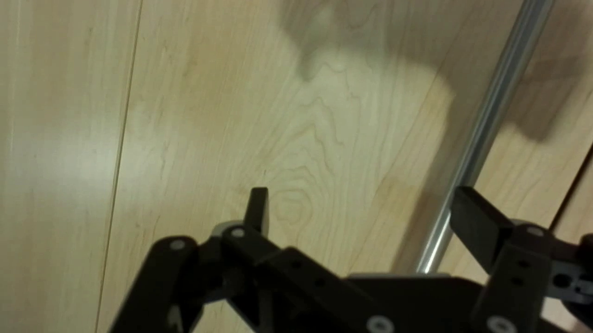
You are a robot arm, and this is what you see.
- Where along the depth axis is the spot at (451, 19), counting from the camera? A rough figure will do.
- about 0.19 meters
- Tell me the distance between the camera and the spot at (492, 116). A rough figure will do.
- about 0.16 meters
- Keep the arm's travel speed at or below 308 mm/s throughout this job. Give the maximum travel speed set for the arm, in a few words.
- 308 mm/s
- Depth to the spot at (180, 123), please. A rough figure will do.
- about 0.32 meters
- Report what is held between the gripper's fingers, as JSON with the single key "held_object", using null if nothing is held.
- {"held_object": null}
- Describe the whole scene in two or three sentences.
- A black robotic gripper reaches in from the bottom of the view over a pale, wood-grained surface with visible seams. A shiny metal strip runs diagonally along the right side. Soft dark shadows fall across the upper and right parts of the surface.
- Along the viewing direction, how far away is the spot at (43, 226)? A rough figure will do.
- about 0.52 meters
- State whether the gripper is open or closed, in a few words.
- It is open.
